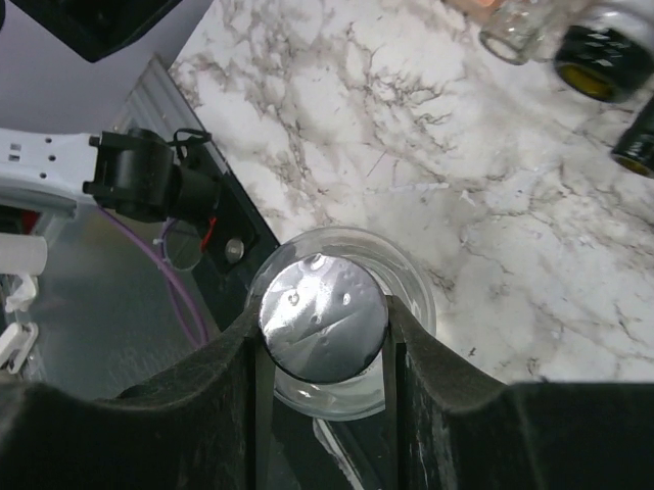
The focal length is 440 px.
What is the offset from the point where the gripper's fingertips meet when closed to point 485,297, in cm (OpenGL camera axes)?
(12.7, -2.3, -20.4)

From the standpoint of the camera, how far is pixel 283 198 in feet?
1.64

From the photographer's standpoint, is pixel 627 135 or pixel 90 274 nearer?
pixel 627 135

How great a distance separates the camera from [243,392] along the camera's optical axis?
91 millimetres

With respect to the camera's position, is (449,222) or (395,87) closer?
(449,222)

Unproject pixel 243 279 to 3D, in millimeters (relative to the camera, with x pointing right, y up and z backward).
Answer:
(-95, -39, -516)

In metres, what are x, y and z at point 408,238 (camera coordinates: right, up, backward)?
(0.074, 0.006, -0.402)

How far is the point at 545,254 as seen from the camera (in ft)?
1.09

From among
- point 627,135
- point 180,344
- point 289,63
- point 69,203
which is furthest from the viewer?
point 69,203

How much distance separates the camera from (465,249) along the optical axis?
0.37 metres

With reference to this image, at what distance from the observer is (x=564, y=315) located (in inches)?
12.51

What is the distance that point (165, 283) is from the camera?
0.60 metres

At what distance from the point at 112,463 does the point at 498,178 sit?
36.3 centimetres

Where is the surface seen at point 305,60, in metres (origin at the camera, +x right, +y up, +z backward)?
(-0.025, 0.211, -0.510)

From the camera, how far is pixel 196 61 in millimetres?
636

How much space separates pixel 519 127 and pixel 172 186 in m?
0.36

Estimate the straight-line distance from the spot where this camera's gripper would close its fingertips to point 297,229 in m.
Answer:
0.34

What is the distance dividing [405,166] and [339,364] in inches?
12.79

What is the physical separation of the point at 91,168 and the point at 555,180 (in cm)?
41.7

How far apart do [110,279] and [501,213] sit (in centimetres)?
57.7

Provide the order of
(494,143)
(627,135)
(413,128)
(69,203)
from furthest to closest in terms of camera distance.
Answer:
1. (69,203)
2. (413,128)
3. (494,143)
4. (627,135)

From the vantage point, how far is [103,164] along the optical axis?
1.458 ft

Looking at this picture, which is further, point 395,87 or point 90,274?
point 90,274

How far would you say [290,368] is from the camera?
11.6 centimetres

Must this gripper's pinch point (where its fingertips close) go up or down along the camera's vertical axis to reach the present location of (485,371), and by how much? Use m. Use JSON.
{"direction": "down", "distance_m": 0.081}

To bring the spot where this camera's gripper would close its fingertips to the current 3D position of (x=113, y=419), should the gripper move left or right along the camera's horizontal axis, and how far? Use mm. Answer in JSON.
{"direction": "left", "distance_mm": 23}

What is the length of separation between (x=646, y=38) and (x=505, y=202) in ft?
0.81
